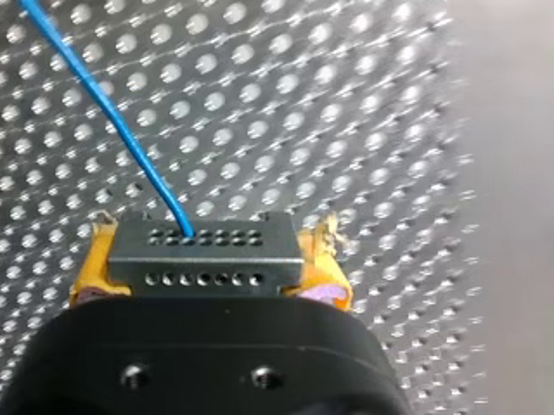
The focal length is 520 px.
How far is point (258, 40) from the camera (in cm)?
26.7
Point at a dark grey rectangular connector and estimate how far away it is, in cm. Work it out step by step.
Pixel: (241, 260)
Edge pixels: (111, 254), (300, 254)
Span in pixels = 300 - 111 = 189 px
Actual span ~ 4.3 cm
Distance from the camera = focal length * actual span / span in pixels = 520 * 4.3 / 189 = 11.8 cm
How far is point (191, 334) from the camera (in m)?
0.082
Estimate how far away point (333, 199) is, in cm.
29.3
